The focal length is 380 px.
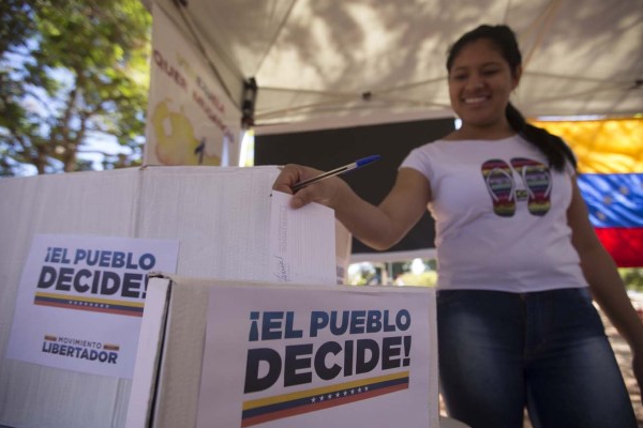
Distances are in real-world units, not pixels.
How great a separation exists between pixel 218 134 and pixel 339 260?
1142 mm

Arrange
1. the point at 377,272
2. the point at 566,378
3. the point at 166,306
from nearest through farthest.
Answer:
the point at 166,306, the point at 566,378, the point at 377,272

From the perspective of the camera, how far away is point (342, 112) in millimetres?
2376

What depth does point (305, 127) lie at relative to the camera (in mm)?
2190

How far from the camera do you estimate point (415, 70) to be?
208 centimetres

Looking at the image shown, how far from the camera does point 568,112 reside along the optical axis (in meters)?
2.34

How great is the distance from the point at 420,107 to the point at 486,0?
2.45ft

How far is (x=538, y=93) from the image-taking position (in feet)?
7.38

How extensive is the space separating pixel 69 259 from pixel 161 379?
0.32 metres

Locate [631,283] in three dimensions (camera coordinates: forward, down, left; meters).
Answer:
(4.09, 0.75, -3.35)

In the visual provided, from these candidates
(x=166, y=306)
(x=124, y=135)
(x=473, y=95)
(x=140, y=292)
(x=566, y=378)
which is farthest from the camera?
(x=124, y=135)

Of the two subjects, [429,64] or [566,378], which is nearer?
[566,378]

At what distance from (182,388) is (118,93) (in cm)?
402

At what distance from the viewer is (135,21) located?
3.13 metres

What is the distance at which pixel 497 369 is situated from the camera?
701mm

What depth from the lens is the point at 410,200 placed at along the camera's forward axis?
2.62 feet

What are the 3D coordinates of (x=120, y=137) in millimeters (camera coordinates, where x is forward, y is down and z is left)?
(3787, -770, 2015)

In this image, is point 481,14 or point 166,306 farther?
point 481,14

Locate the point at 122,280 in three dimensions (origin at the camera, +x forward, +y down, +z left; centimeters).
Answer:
(45, 8, 23)

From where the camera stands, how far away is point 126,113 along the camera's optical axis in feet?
12.2

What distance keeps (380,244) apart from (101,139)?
13.0ft

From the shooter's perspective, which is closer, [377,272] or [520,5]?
[520,5]

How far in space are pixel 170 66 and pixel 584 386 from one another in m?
1.45
